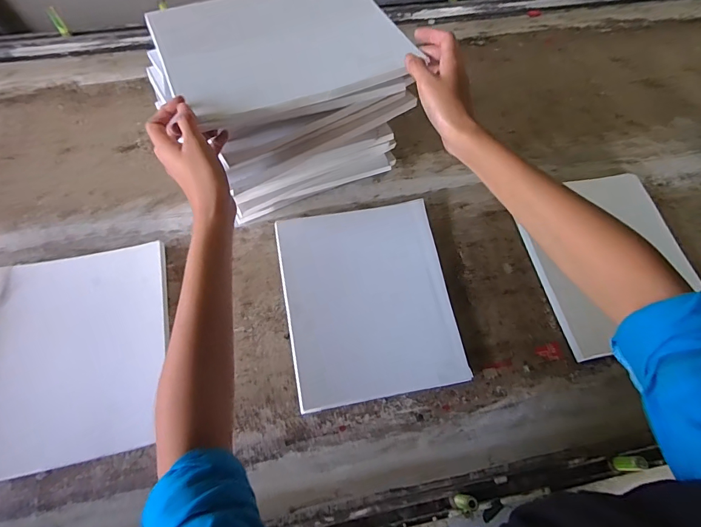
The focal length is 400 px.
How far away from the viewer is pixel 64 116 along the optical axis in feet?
2.298

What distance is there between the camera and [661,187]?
67.5cm

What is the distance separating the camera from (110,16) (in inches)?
43.76

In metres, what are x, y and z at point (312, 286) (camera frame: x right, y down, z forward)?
(-0.054, 0.032, 0.566)

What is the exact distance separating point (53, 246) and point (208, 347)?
41.8 cm

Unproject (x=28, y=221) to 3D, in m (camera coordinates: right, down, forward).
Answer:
(-0.486, -0.063, 0.604)

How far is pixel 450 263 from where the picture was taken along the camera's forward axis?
0.600 metres

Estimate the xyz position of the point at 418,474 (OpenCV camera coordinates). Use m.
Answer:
(0.082, 0.255, 0.485)

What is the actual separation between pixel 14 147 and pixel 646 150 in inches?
42.64

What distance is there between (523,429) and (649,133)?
0.588 meters

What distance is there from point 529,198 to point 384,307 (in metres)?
0.260

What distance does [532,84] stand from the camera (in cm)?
77.5

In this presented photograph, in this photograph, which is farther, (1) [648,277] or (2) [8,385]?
(2) [8,385]

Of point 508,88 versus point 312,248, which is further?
point 508,88

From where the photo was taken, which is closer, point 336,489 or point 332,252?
point 336,489

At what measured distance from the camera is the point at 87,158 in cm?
66.0

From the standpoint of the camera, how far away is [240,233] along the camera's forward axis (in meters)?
0.611

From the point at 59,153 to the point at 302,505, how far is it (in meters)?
0.662

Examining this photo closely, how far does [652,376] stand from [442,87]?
0.973 feet

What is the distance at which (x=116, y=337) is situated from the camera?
55.0 cm

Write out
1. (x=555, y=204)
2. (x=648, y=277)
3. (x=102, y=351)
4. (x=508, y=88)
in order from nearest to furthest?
(x=648, y=277) < (x=555, y=204) < (x=102, y=351) < (x=508, y=88)

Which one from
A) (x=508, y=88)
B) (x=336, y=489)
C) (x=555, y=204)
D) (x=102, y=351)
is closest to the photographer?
(x=555, y=204)

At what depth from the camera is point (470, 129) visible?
373mm
